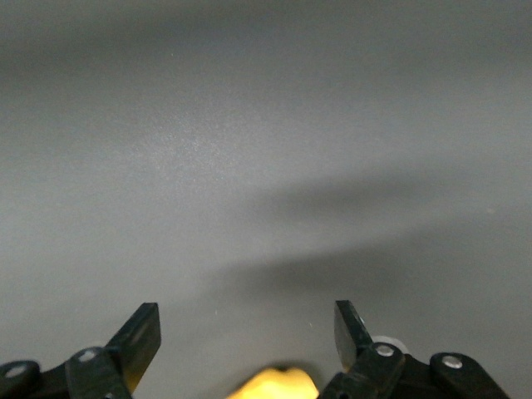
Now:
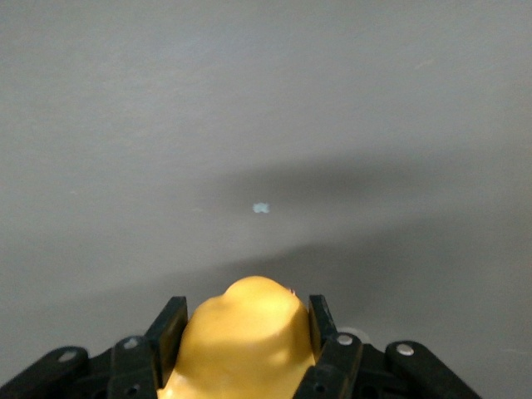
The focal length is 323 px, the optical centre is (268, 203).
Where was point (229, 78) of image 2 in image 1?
[339, 228]
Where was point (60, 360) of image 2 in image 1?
on the gripper
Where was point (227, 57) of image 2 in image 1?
[338, 213]
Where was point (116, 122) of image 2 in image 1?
[252, 262]
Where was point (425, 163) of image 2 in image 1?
[499, 287]
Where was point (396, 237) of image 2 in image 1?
[477, 347]
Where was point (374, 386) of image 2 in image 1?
on the gripper
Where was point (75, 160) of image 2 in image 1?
[219, 289]
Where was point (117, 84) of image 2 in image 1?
[254, 234]
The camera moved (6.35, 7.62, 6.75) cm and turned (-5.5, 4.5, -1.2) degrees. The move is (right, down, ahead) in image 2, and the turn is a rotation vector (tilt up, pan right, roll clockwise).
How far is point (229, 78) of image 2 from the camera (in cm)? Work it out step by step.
Same point in image 1: (339, 228)
Lens distortion: small
Without the rotation = (339, 228) rotated by (5.5, -4.5, 1.2) degrees = (312, 198)
Parallax in y = 198 - 78 = 120 px
Pixels from centre = 198 - 203 = -5 px
Depth = (focal length * move down - pixels from centre * move ahead) / parallax = (323 * 7.62 - (-5) * 6.75) / 120 = (2461.26 - (-33.75)) / 120 = 2495.01 / 120 = 20.8 cm
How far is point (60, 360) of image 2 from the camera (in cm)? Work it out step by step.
Same point in image 1: it moves with the camera, so can't triangulate
Estimated depth ≈ 10.2 cm
